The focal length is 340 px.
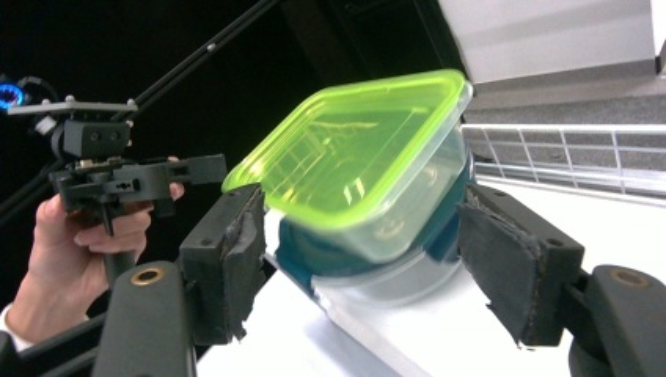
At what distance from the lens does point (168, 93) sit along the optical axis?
110.6 centimetres

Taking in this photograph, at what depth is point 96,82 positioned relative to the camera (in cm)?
98.9

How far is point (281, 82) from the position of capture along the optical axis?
1.34 m

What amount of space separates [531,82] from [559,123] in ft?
1.19

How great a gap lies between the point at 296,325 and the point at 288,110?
100.0 cm

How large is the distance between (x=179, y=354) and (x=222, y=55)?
1.29m

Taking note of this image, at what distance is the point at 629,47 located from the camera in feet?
4.40

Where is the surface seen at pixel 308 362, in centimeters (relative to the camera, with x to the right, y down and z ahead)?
(-3.4, 25.1, 49.1)

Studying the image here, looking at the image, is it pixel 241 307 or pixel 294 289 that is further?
pixel 294 289

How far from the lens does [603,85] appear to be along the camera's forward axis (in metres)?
1.41

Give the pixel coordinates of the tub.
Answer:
(354,157)

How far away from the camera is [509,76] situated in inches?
67.08

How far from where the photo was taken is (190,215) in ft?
3.88

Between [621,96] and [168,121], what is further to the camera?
[621,96]

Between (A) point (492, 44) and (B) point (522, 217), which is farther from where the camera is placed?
(A) point (492, 44)

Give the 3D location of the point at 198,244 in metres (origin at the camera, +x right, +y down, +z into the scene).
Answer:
(-0.027, 0.012, 0.070)

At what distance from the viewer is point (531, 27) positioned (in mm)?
1480

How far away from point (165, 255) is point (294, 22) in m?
0.98
